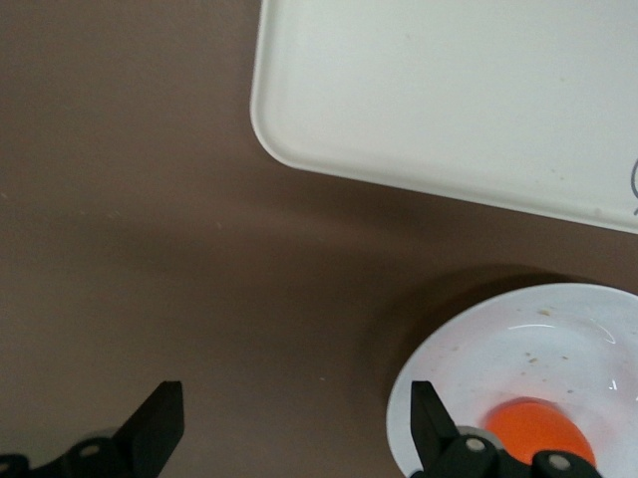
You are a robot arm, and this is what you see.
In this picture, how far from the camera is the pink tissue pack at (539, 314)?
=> This photo doesn't show any pink tissue pack.
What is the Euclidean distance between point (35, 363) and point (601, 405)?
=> 18.5 inches.
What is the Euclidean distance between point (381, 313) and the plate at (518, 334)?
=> 4.1 inches.
